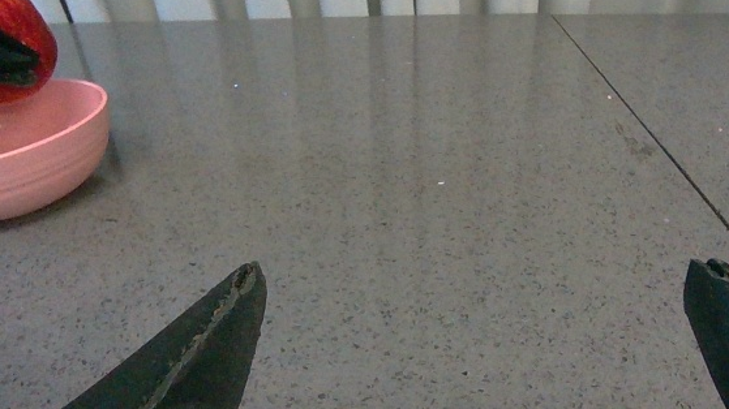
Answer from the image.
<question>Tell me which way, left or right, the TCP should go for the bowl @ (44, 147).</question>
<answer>left</answer>
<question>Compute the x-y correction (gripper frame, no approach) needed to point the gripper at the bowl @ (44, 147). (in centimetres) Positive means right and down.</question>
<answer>-22.0, 7.1</answer>
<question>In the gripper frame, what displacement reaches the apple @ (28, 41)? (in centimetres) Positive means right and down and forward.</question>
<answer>-26.1, 3.2, 24.9</answer>
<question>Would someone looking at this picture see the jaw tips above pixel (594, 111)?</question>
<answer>No.</answer>
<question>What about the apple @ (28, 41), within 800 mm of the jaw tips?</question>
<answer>Yes.</answer>
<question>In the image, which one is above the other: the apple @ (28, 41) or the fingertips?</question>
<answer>The apple @ (28, 41).</answer>
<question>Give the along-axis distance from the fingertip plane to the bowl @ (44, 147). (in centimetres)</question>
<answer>17.8</answer>
